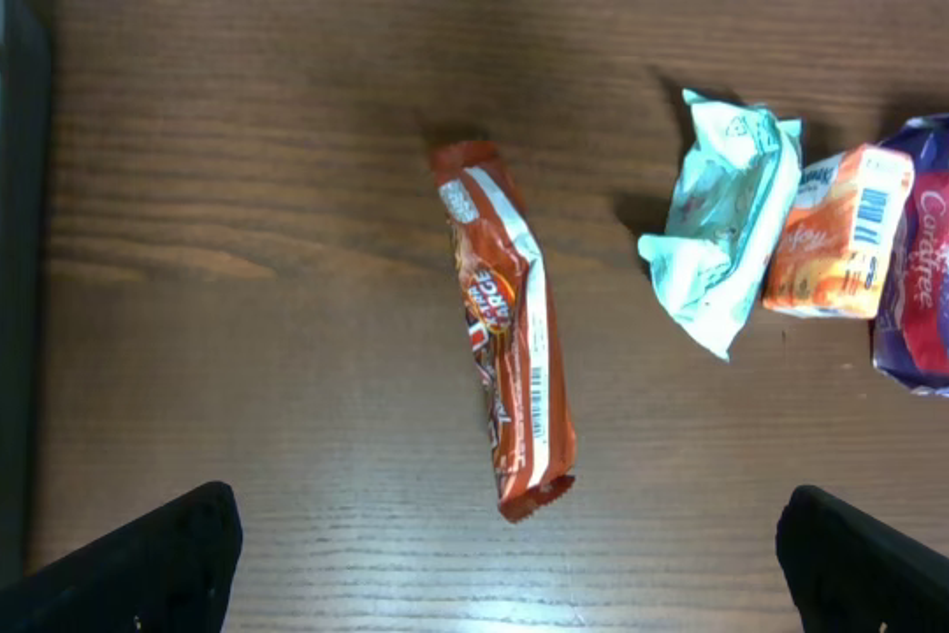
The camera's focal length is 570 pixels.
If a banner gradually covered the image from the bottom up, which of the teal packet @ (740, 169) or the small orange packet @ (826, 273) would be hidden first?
The small orange packet.

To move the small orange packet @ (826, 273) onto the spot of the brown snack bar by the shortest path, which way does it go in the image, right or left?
Left.

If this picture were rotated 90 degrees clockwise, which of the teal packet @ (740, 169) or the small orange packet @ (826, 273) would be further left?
The small orange packet.

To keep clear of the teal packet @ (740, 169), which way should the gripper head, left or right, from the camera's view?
Left.

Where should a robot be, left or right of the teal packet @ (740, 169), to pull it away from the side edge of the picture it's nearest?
Left.

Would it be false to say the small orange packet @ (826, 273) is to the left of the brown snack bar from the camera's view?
Yes.

